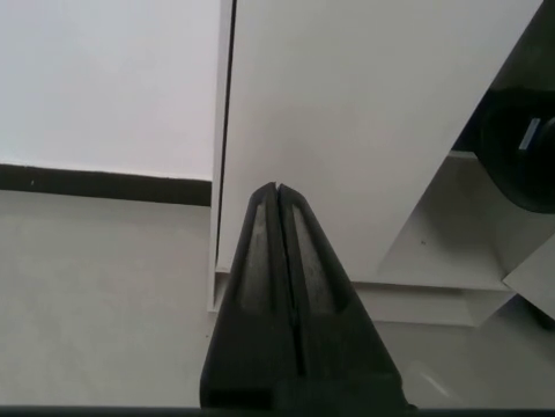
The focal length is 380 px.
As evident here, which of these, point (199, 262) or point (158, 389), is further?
point (199, 262)

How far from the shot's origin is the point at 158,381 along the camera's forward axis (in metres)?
0.50

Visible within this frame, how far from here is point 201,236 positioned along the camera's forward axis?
65.0 cm

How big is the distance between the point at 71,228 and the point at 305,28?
1.750ft

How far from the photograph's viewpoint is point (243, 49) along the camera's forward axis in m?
0.28

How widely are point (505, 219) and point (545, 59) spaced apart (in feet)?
0.73

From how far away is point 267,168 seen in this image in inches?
14.37

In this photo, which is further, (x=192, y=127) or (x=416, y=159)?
(x=192, y=127)

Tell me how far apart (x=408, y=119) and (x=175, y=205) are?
1.504 ft

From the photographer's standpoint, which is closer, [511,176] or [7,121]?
[511,176]

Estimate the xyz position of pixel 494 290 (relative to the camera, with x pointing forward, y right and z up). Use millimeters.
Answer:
(606, 334, -127)

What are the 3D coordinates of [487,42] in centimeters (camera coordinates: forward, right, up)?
(29.2, 15.5, 12.4)

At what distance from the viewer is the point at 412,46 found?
0.954 feet

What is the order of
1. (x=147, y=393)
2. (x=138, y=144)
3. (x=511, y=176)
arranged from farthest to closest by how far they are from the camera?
1. (x=138, y=144)
2. (x=147, y=393)
3. (x=511, y=176)

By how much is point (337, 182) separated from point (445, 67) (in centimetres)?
13.7

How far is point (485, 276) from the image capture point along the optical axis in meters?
0.56

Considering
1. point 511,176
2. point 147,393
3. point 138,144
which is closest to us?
point 511,176

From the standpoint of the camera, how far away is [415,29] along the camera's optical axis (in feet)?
0.92

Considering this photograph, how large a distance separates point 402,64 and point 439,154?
0.343 ft

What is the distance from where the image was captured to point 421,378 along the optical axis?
0.58 meters

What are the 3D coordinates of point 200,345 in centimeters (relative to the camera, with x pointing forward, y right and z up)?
(53.9, -11.4, -20.1)

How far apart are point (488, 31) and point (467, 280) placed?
37.6 cm

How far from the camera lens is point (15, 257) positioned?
569 millimetres
